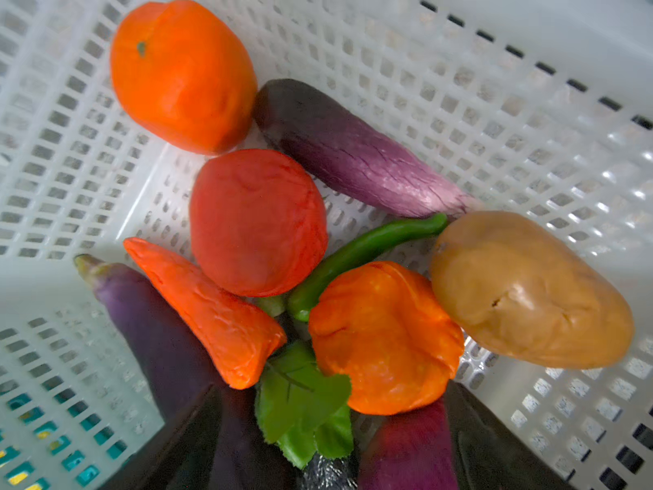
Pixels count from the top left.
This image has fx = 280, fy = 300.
1. If something struck the white basket at pixel column 552, row 101 on its right as seen in the photo, would the white basket at pixel column 552, row 101 move toward the middle or the edge of the frame?
1. the edge 2. the middle
2
2. Suppose the planner flips the frame vertically. Which side, right or left, holds the white basket at pixel column 552, row 101?
1. left 2. right
2
